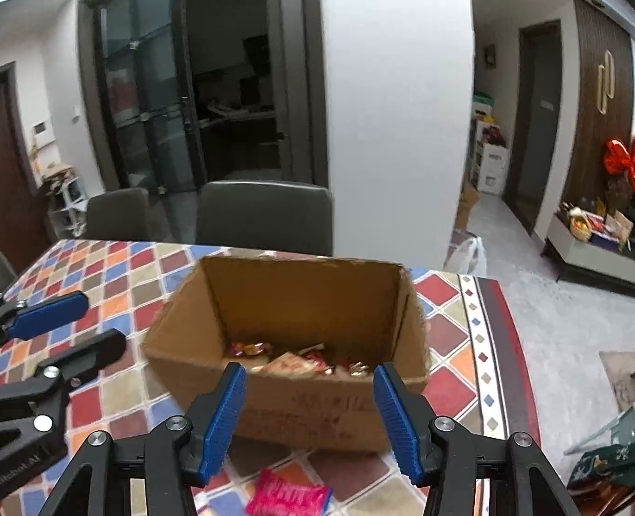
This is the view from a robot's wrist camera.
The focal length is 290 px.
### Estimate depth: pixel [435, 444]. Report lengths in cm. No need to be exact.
6

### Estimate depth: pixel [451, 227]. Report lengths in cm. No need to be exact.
124

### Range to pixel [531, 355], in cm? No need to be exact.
109

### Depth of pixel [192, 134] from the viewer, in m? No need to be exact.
1.33

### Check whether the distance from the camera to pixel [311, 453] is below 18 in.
yes

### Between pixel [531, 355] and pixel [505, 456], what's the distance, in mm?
1527

